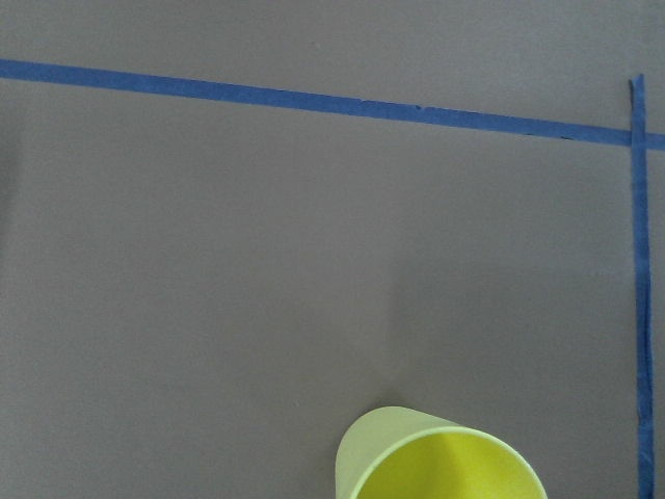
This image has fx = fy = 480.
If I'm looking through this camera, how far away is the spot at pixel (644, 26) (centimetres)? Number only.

29.2

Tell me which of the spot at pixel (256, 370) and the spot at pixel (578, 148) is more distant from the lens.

spot at pixel (578, 148)

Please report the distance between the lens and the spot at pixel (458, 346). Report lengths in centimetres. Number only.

25.4

